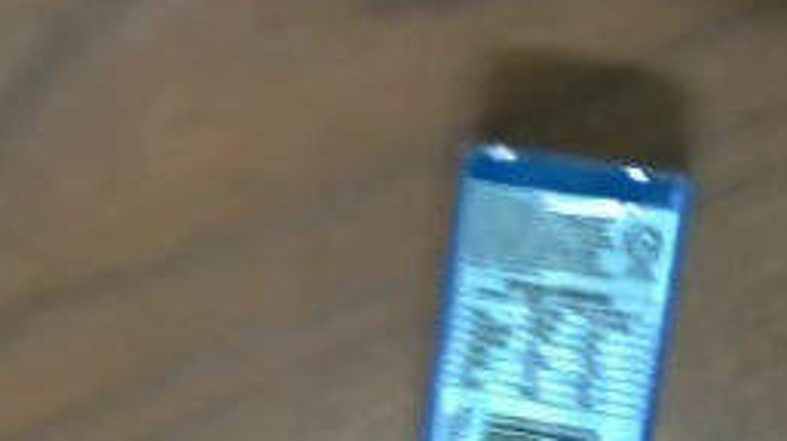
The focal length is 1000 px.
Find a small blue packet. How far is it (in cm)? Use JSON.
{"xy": [564, 264], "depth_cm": 16.4}
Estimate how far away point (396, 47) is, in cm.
18.8
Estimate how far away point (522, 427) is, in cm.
16.8
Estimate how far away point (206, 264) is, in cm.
20.0
